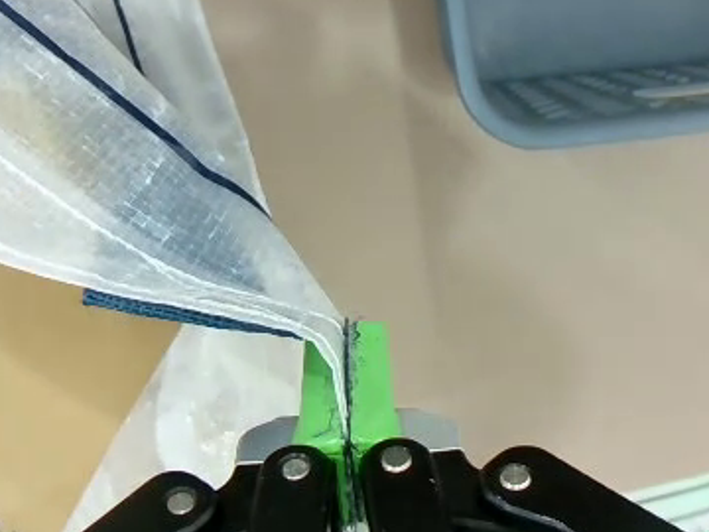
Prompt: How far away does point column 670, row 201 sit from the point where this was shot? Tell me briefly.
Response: That's 34.3cm.

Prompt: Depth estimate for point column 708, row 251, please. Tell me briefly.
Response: 35.0cm from the camera.

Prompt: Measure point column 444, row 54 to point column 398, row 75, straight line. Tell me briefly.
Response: approx 2.4cm

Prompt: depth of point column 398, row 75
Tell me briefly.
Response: About 32.6cm.

